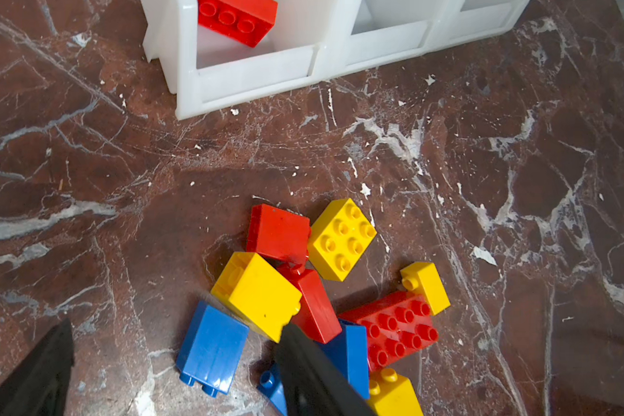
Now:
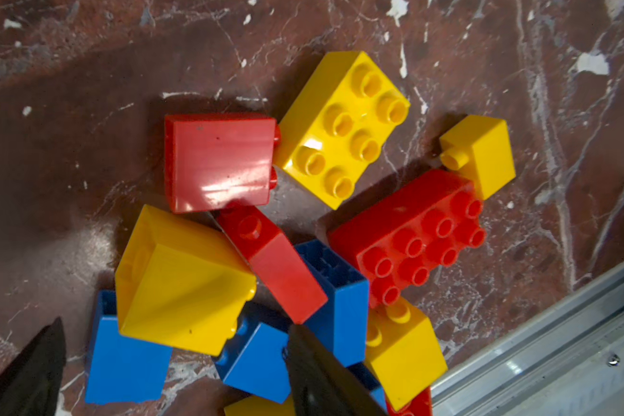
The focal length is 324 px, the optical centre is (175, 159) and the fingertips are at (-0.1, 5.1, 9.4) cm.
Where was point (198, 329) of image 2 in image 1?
[268, 315]
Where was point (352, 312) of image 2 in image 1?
[357, 350]
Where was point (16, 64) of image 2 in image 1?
[194, 162]
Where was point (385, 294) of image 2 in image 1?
[378, 355]
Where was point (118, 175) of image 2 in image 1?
[224, 230]
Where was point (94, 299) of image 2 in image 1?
[194, 305]
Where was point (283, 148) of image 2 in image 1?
[312, 237]
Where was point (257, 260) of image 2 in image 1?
[301, 282]
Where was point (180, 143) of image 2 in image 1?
[263, 215]
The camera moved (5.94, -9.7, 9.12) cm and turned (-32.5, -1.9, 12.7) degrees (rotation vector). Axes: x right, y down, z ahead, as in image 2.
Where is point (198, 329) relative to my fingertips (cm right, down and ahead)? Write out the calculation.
Same point in image 1: (268, 315)
Lens distortion: small
Corrected for the turn = (268, 315) rotated by (32.5, 1.9, -12.7) degrees = (282, 99)
Disparity in y = 99 - 329 = -230 px
Pixels from centre = 99 - 159 = -60 px
Depth = (focal length * move down - pixels from centre * move ahead) / disparity = (324 * (-9.7) - (-60) * 9.12) / (-230) = (-3142.8 - (-547.2)) / (-230) = -2595.6 / (-230) = 11.3 cm
Right of the camera: about 0.8 cm
Down from the camera: about 5.6 cm
From the fingertips = (right, down, depth) - fingertips = (0.8, 5.6, 11.3) - (-0.1, 5.1, 9.4) = (0.9, 0.5, 1.9) cm
Between the fingers? maybe
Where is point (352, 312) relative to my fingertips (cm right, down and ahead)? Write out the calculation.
Same point in image 1: (357, 350)
Lens distortion: small
Corrected for the turn = (357, 350) rotated by (32.5, 1.9, -12.7) degrees = (365, 111)
Disparity in y = 111 - 312 = -201 px
Pixels from centre = 111 - 159 = -48 px
Depth = (focal length * move down - pixels from centre * move ahead) / disparity = (324 * (-9.7) - (-48) * 9.12) / (-201) = (-3142.8 - (-437.76)) / (-201) = -2705.04 / (-201) = 13.5 cm
Right of the camera: about 7.4 cm
Down from the camera: about 6.0 cm
From the fingertips = (right, down, depth) - fingertips = (7.4, 6.0, 13.5) - (-0.1, 5.1, 9.4) = (7.5, 0.9, 4.1) cm
Between the fingers? no
